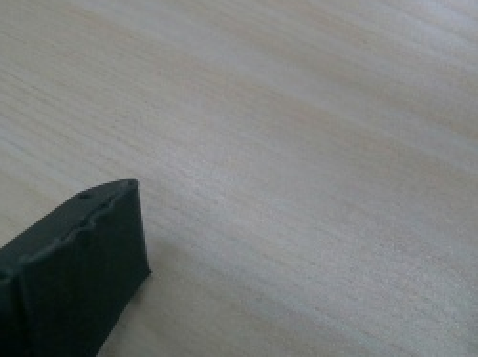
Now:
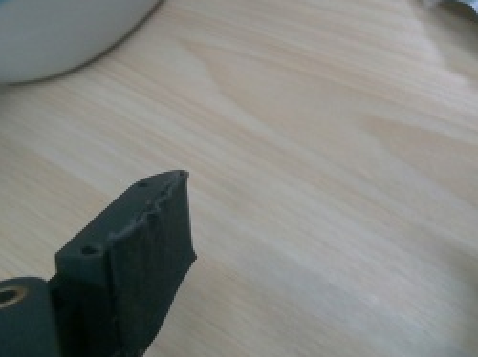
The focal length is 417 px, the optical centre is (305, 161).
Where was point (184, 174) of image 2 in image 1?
on the gripper
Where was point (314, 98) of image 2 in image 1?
out of view
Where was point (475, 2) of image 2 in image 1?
out of view
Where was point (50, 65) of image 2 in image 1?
out of view
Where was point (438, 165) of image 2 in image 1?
out of view
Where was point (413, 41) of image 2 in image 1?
out of view
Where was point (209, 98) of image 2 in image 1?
out of view
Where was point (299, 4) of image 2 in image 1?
out of view
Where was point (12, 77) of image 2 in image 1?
out of view
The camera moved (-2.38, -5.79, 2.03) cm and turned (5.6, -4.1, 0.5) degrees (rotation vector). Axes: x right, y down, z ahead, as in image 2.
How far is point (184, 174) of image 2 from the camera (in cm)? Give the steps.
Match in image 1: it moves with the camera, so can't triangulate
Estimated depth ≈ 9.0 cm
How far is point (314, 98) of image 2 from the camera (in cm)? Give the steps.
Match in image 1: out of view, so can't triangulate
Estimated depth ≈ 15.1 cm
